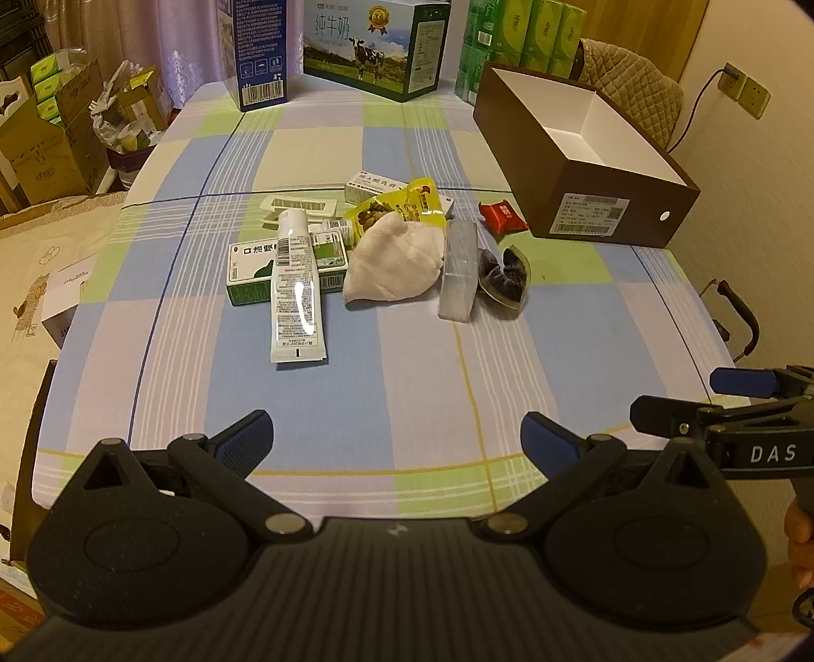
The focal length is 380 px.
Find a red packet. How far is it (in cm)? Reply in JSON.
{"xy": [501, 219], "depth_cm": 42.1}
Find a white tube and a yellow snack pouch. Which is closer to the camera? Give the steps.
White tube: at (298, 338), depth: about 30.4 cm
Yellow snack pouch: at (416, 200), depth: about 40.8 cm
Compare the depths: 30.4 < 40.8
Closer to the camera: white tube
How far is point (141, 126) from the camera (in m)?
0.849
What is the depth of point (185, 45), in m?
1.087
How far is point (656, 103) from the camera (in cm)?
73.7
